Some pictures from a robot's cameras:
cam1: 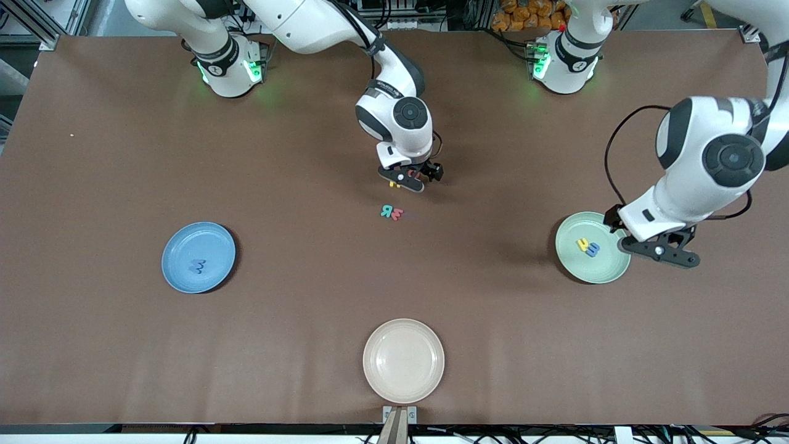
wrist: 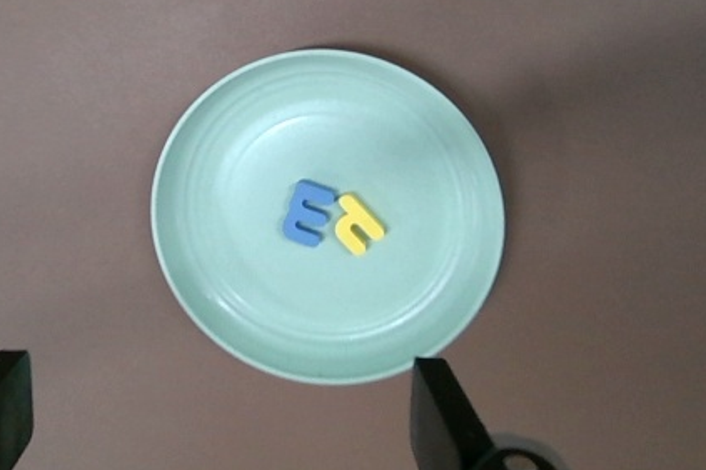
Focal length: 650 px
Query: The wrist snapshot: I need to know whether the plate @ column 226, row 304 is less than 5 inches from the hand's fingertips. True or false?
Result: False.
